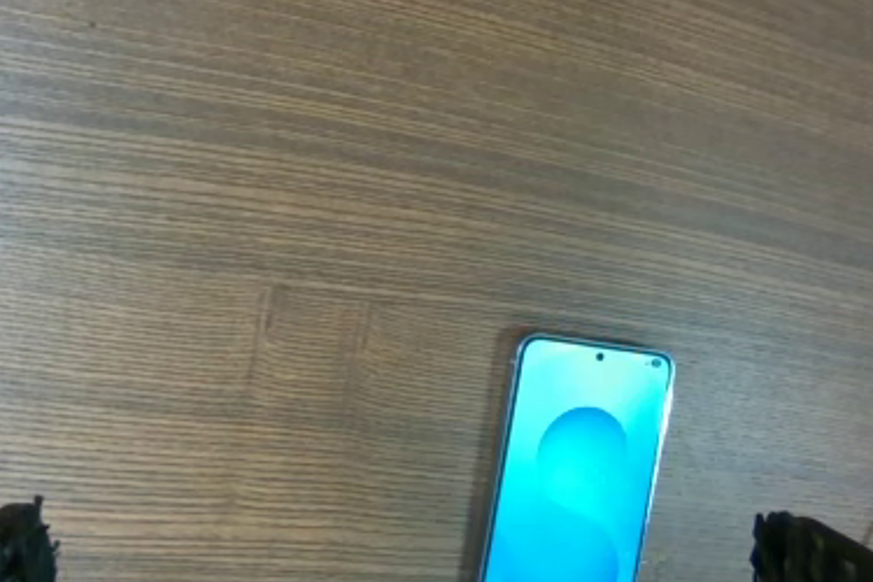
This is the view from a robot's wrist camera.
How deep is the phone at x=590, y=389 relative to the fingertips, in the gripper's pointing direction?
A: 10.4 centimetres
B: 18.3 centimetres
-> B: 18.3 centimetres
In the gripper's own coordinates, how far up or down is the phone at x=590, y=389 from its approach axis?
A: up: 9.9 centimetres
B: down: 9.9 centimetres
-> B: down: 9.9 centimetres
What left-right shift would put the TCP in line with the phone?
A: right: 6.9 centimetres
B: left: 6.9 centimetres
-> A: right: 6.9 centimetres
